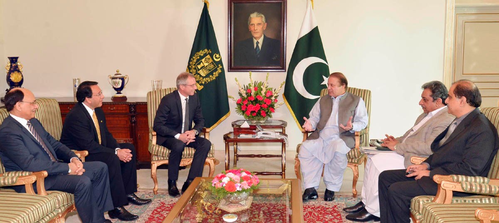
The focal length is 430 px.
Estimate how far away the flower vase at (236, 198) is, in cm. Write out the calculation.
Edges: (224, 198), (248, 198)
Actual size across the view ≈ 17.2 cm
Size in the image = 248 - 224 = 24 px
Distance from the camera = focal length * actual size / size in the image = 430 * 17.2 / 24 = 308.2 cm
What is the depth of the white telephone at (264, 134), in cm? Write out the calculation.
Edges: (256, 134), (276, 134)
Actual size across the view ≈ 22.0 cm
Size in the image = 276 - 256 = 20 px
Distance from the camera = focal length * actual size / size in the image = 430 * 22.0 / 20 = 473.0 cm
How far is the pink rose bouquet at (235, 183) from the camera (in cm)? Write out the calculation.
Edges: (210, 187), (259, 179)
Actual size across the view ≈ 35.5 cm
Size in the image = sqrt((259 - 210)^2 + (187 - 179)^2) = 50 px
Distance from the camera = focal length * actual size / size in the image = 430 * 35.5 / 50 = 305.3 cm
